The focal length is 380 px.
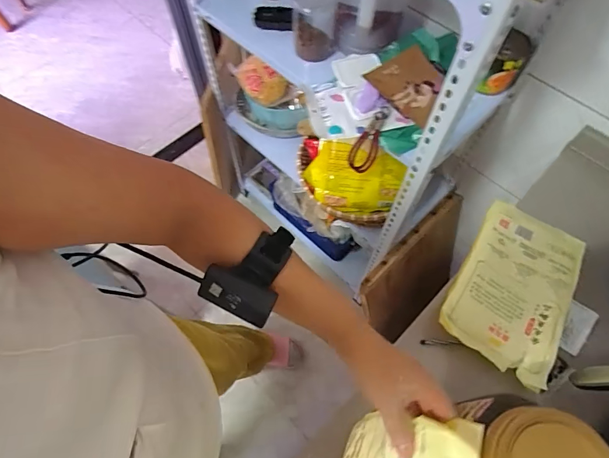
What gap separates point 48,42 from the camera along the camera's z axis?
2.063 metres

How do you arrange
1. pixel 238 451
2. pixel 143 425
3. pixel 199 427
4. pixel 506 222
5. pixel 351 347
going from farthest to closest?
pixel 238 451 → pixel 506 222 → pixel 199 427 → pixel 351 347 → pixel 143 425

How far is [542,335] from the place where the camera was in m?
0.563

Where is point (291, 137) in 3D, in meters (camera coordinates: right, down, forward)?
(-0.039, -0.271, 1.138)

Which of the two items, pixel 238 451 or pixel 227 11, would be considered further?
pixel 238 451

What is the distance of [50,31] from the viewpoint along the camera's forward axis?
2.087 meters

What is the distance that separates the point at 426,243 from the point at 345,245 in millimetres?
282

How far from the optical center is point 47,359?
0.824ft

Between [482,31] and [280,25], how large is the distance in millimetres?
501

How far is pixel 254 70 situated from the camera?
104.7 cm

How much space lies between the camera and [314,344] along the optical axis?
4.354 ft

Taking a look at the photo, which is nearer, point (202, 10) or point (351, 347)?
point (351, 347)

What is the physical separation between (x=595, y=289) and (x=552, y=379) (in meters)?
0.188

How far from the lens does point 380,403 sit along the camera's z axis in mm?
379

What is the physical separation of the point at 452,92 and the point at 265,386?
1091 mm

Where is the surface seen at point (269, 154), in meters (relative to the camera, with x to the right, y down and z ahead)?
(-0.113, -0.238, 1.227)

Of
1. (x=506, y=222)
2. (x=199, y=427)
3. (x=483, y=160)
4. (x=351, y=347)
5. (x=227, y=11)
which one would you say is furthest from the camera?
(x=483, y=160)

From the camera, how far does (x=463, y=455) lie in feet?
1.153

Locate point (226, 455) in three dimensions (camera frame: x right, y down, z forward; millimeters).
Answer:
(-240, 696, 1182)

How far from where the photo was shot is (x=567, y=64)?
2.248ft

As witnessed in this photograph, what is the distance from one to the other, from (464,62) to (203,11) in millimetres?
645

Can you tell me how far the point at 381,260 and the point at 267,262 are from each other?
67.2cm

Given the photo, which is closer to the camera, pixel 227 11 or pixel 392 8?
pixel 392 8
